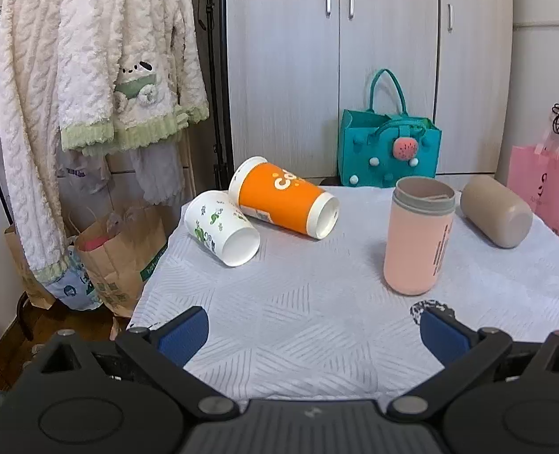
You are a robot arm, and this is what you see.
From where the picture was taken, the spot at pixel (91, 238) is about 101.0 centimetres away.
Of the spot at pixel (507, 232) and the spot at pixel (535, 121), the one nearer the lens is the spot at pixel (507, 232).
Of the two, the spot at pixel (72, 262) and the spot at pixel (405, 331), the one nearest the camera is the spot at pixel (405, 331).
